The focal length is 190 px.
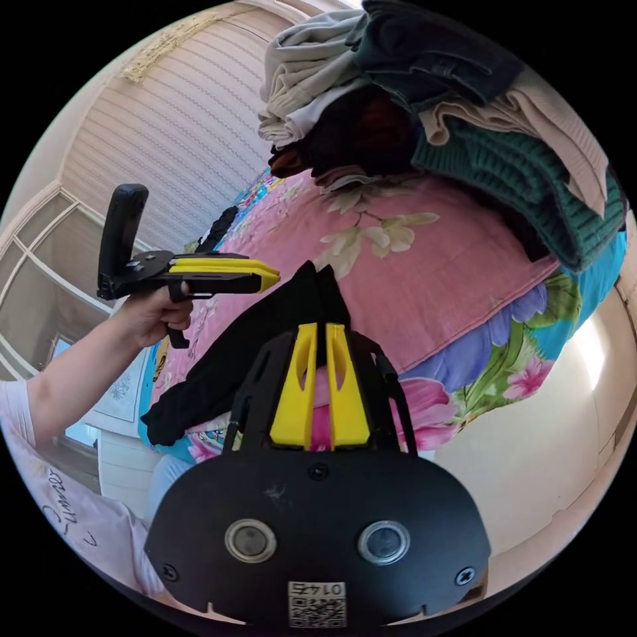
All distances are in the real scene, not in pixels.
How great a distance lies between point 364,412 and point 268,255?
0.377 meters

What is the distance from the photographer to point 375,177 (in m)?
0.265

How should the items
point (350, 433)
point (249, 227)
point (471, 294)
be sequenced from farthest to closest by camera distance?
point (249, 227) > point (471, 294) > point (350, 433)

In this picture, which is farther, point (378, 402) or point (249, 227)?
point (249, 227)

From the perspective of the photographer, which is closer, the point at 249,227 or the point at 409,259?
the point at 409,259

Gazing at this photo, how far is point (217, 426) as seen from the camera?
294 mm

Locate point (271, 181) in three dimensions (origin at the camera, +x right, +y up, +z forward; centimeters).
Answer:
(-27.3, 80.4, 82.9)

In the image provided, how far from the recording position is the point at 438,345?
0.435 ft

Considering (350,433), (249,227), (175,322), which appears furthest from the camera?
(249,227)

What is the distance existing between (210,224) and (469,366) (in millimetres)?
2426

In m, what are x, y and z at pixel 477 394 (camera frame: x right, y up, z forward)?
(0.150, -0.065, 0.133)

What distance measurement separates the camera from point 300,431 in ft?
0.197

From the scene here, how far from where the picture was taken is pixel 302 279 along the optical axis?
0.825 feet

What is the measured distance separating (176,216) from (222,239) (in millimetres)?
1430

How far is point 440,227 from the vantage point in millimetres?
157

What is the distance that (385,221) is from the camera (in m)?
0.209

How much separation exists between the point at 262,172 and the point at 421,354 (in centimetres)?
199.1

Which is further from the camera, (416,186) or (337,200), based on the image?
(337,200)

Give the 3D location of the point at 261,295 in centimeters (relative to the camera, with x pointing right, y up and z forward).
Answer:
(-10.3, 5.4, 31.1)

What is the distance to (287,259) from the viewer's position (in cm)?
31.5

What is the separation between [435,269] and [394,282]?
42 mm

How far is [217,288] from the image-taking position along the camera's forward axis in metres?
0.161

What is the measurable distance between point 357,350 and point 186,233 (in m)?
2.506
